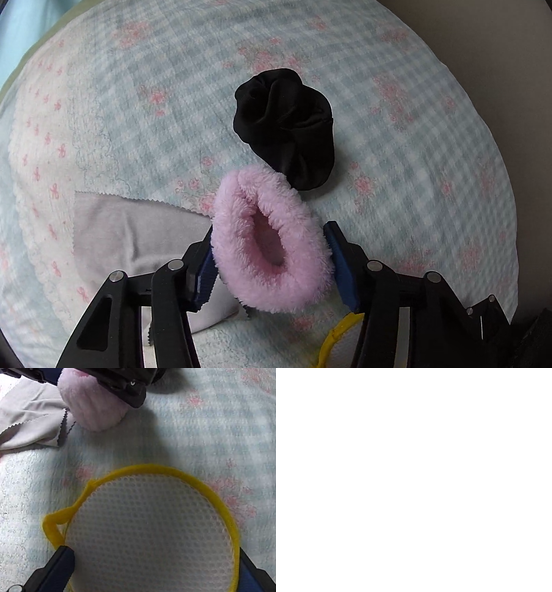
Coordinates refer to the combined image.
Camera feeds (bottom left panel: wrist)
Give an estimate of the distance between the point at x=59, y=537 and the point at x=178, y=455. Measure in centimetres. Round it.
10 centimetres
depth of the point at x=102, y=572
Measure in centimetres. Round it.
10 centimetres
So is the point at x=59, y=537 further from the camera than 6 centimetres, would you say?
yes
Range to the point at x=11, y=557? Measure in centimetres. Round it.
13 centimetres
